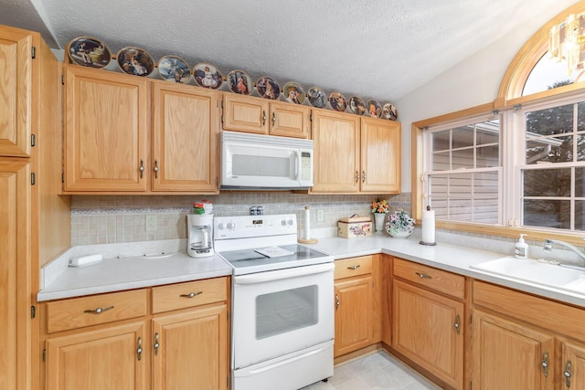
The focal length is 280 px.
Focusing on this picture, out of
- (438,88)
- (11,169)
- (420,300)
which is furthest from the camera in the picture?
(438,88)

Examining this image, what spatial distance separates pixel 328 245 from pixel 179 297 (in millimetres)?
1266

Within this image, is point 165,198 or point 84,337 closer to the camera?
point 84,337

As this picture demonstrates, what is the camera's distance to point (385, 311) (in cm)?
229

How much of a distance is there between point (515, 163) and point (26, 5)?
123 inches

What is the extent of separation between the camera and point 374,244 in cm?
242

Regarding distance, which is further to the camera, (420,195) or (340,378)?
(420,195)

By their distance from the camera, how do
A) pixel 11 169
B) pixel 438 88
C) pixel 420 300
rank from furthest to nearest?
pixel 438 88 → pixel 420 300 → pixel 11 169

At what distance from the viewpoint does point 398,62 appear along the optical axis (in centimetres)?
235

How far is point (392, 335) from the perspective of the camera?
223cm

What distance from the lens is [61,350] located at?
4.38 ft

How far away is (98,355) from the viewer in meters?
1.40

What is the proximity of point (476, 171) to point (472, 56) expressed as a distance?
939mm

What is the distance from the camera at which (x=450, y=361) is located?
1.81 m

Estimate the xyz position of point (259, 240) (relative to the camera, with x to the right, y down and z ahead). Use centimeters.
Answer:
(-27, 36, 225)

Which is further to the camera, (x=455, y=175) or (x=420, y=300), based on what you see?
(x=455, y=175)

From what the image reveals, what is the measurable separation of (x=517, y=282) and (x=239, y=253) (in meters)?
1.65

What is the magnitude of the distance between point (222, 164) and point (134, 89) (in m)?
0.68

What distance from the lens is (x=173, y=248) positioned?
6.84 feet

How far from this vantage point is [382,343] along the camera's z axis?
2.38 metres

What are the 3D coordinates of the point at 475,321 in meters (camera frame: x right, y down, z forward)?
(1.09, 0.76, 1.68)

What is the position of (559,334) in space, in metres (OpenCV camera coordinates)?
(1.27, 0.67, 1.34)

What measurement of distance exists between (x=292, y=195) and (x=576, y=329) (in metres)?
1.93
